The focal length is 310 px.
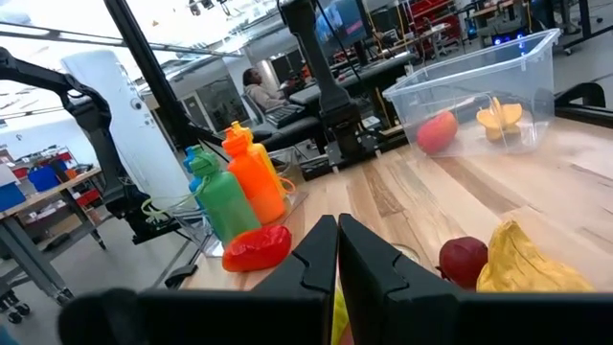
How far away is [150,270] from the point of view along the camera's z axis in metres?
2.841

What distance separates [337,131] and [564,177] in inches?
17.97

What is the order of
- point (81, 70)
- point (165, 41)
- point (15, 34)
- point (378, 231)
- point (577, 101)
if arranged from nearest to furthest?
1. point (378, 231)
2. point (577, 101)
3. point (15, 34)
4. point (81, 70)
5. point (165, 41)

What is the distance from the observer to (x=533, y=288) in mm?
212

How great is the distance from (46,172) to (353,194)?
393.6 centimetres

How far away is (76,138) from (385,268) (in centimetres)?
521.3

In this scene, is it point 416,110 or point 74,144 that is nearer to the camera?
point 416,110

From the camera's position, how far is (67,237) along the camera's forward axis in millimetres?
3429

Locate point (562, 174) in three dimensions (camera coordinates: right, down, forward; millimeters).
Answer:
(333, 0, 403)

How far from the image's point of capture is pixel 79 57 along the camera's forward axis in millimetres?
3486

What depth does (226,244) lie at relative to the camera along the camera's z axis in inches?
21.85

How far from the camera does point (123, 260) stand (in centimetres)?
336.1

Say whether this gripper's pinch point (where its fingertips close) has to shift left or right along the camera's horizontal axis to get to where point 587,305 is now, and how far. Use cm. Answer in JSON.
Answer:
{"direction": "right", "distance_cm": 2.1}

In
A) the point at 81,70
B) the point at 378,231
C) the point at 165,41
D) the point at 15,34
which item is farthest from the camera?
the point at 165,41

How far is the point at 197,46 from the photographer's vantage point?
5421 millimetres

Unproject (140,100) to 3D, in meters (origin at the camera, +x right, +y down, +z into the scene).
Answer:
(-2.135, -0.951, 3.950)

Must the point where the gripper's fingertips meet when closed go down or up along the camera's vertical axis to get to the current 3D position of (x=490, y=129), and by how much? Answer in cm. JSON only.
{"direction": "up", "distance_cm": 9.1}

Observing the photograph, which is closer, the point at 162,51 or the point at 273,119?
the point at 273,119

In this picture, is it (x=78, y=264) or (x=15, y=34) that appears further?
(x=78, y=264)

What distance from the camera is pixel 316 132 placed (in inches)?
48.58

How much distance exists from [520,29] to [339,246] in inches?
240.98

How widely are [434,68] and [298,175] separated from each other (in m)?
0.388

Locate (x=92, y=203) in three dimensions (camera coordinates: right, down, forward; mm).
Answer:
(-2529, 339, 3628)

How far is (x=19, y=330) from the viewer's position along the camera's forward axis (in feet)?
8.944

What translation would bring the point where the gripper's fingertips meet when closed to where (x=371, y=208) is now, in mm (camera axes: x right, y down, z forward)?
(97, 38, 417)

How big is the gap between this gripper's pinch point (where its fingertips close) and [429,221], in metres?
0.358

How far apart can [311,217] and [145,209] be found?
49.9cm
